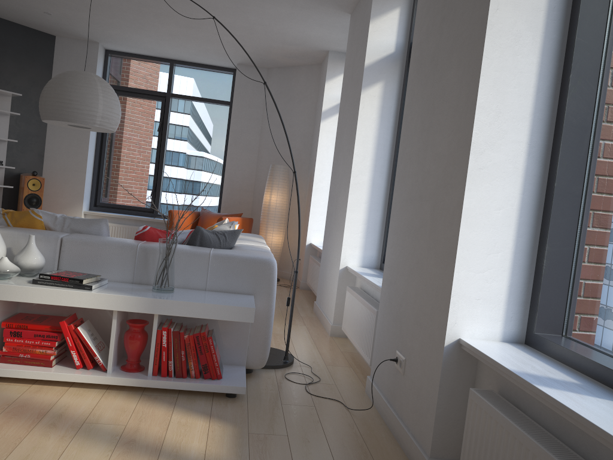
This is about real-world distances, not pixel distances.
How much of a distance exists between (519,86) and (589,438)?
1316 mm

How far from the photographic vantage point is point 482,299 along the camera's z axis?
2144 millimetres

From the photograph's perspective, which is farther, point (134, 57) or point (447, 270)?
point (134, 57)

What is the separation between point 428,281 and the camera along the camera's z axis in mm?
2392

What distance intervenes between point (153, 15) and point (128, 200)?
10.1 feet

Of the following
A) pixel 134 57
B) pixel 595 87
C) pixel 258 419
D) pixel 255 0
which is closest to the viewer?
pixel 595 87

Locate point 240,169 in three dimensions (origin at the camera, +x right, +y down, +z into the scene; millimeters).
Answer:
(-972, -892, 7870)

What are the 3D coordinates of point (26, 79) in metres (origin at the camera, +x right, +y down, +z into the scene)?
(-3.80, -2.05, 7.21)

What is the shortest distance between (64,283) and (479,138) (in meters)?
2.09

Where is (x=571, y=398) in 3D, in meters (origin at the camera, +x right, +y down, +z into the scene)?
(0.76, 0.48, 1.52)

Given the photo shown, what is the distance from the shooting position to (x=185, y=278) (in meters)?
3.06

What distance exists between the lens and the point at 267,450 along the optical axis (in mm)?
2272

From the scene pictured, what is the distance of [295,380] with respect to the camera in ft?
10.6

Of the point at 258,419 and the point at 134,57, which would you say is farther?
the point at 134,57

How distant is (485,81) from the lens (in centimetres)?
209

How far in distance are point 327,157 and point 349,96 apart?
6.09ft

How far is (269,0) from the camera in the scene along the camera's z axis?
204 inches

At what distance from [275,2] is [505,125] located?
3.75 m

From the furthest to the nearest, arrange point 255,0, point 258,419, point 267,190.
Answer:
point 267,190 → point 255,0 → point 258,419

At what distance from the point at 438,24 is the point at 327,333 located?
2704 millimetres

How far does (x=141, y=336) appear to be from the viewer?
2794 millimetres

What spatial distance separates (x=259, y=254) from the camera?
10.6 feet

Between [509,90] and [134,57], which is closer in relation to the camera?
[509,90]
